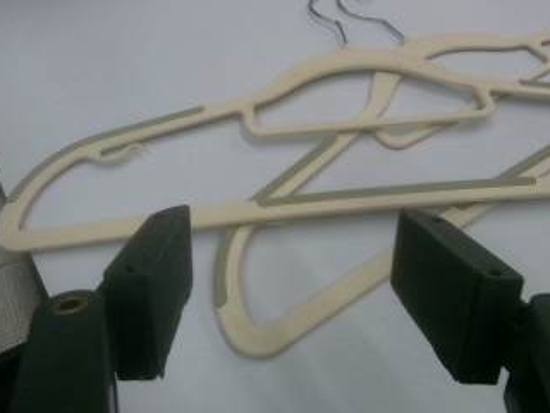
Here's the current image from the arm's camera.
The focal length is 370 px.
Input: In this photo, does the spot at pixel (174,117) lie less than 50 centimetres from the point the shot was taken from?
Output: yes
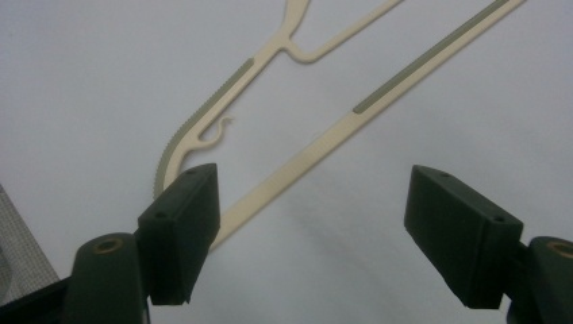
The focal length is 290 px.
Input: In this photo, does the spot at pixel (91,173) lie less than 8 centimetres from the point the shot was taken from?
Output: no
